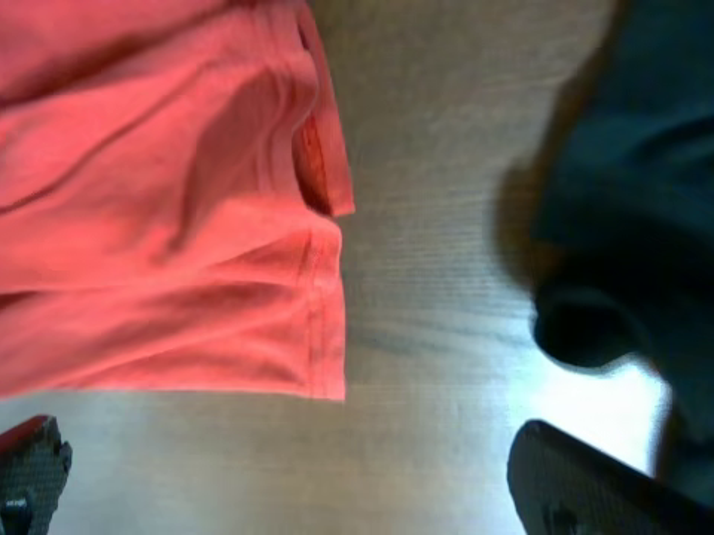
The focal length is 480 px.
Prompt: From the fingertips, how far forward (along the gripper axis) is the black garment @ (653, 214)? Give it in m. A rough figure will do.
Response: 0.07 m.

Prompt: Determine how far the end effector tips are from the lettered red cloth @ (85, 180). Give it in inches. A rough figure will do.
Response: 5 in.

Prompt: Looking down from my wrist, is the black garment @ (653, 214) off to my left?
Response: No.

